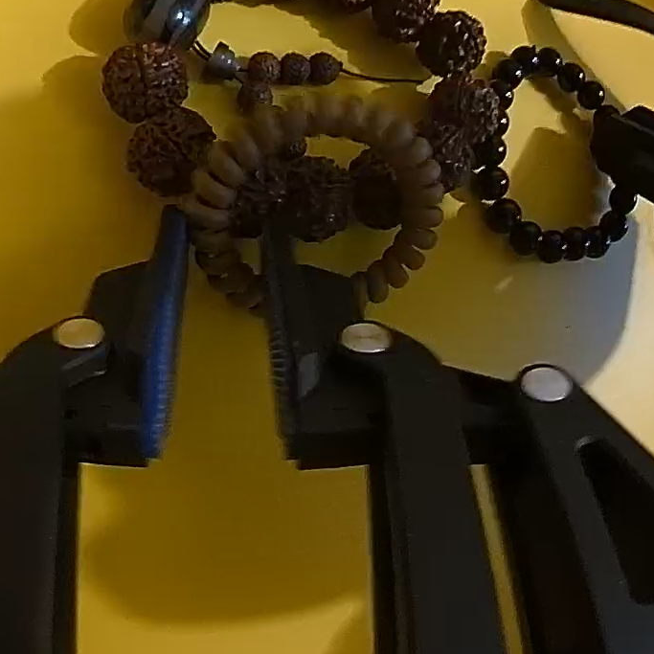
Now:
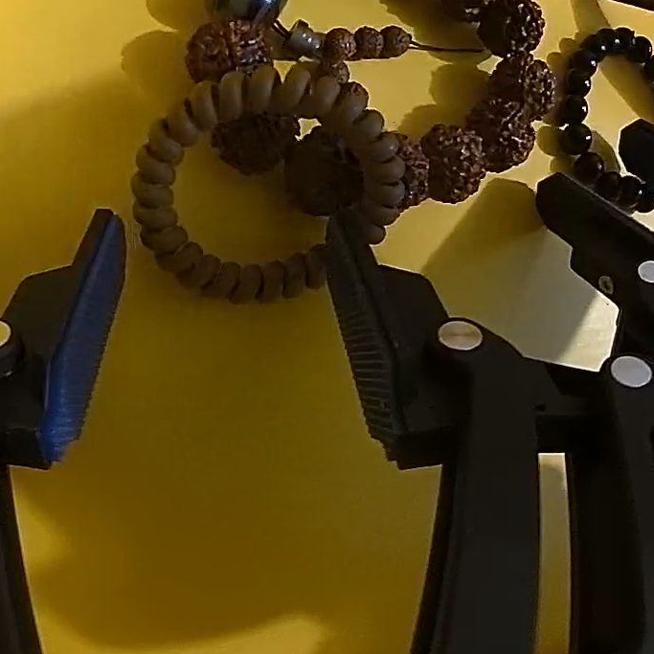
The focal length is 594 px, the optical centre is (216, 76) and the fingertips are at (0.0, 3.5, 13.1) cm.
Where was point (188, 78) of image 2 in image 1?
[104, 102]
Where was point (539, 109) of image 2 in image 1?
[478, 131]
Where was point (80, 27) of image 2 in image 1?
[5, 56]
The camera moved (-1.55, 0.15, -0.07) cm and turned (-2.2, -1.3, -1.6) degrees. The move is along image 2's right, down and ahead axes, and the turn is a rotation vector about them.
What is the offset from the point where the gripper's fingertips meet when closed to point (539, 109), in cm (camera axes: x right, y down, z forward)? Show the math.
Match in image 1: (478, 131)
Lens distortion: too large to triangulate
Depth by eye ≈ 14.3 cm
Right of the camera ≈ 8.7 cm
Down from the camera ≈ 0.9 cm
From the fingertips = (right, down, depth) - fingertips = (8.7, 0.9, 14.3) - (0.0, 3.5, 13.1) = (8.7, -2.6, 1.2) cm
Would closing now pinch that exact spot? no
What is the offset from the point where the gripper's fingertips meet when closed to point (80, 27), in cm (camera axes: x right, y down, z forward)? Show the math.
Match in image 1: (5, 56)
Lens distortion: too large to triangulate
Depth by eye ≈ 14.9 cm
Right of the camera = (x - centre x) * depth / focal length = (80 - 216) * 14.9 / 594 = -3.4 cm
Down from the camera = (y - centre y) * depth / focal length = (27 - 76) * 14.9 / 594 = -1.2 cm
From the fingertips = (right, down, depth) - fingertips = (-3.4, -1.2, 14.9) - (0.0, 3.5, 13.1) = (-3.4, -4.7, 1.8) cm
Would closing now pinch that exact spot? no
